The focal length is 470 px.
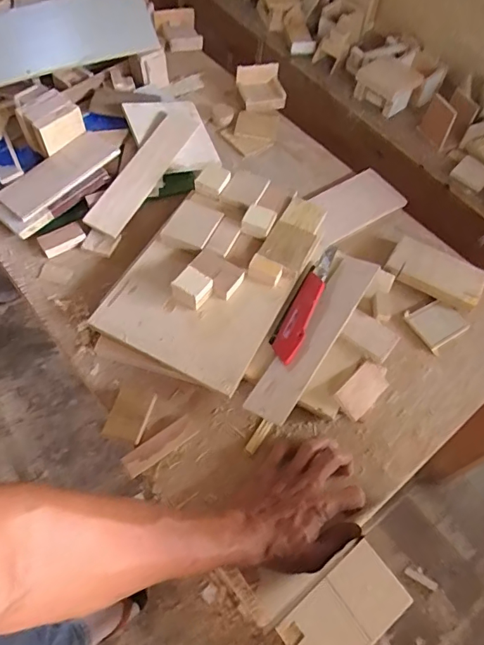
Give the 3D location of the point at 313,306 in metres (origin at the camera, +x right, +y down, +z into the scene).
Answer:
(0.089, -0.020, 0.579)

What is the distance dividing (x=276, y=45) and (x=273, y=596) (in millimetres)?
943

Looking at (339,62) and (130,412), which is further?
(339,62)

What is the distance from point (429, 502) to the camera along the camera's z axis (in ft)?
4.13

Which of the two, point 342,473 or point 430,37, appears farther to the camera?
point 430,37

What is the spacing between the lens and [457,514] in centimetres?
125.2

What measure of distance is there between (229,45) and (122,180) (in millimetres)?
647

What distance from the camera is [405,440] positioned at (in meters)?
0.55

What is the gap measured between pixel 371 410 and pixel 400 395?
0.144 ft

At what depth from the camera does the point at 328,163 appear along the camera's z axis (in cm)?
75.8

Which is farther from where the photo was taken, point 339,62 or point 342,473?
point 339,62

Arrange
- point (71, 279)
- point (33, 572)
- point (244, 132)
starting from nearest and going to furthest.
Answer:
1. point (33, 572)
2. point (71, 279)
3. point (244, 132)

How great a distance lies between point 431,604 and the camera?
1.13 m

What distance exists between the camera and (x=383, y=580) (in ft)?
1.51

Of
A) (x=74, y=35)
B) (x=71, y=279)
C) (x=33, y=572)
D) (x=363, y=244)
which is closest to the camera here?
(x=33, y=572)

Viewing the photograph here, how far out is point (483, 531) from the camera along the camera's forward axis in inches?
48.36

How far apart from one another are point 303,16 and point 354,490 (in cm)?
85.7

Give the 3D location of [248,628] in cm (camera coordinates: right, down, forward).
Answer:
(1.4, 71.1, 108.9)

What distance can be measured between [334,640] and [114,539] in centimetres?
26.2

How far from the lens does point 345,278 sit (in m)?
0.61

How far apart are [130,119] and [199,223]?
25.3 cm

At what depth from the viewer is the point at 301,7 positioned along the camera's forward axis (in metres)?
0.91

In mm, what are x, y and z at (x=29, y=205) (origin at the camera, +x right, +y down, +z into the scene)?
(-286, -157, 631)
